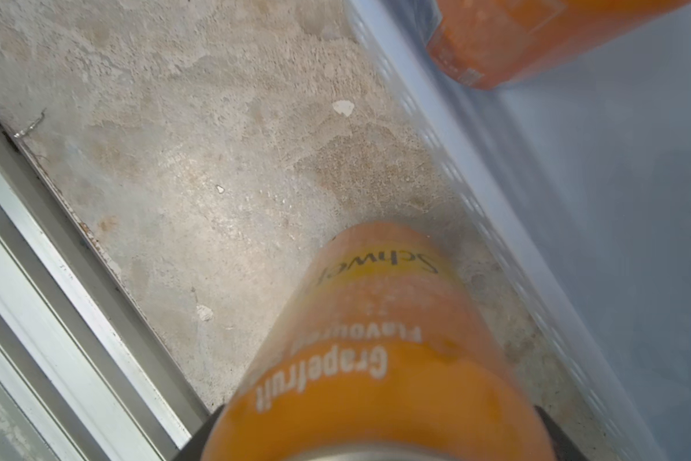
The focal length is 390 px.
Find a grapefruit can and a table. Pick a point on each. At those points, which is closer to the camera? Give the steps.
Grapefruit can: at (365, 360), depth ≈ 6.5 cm
Table: at (173, 84), depth ≈ 17.6 cm
Depths: 6.5 < 17.6
Closer to the camera: grapefruit can
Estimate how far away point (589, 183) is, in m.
0.182
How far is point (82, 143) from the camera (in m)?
0.178
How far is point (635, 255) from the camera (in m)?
0.186
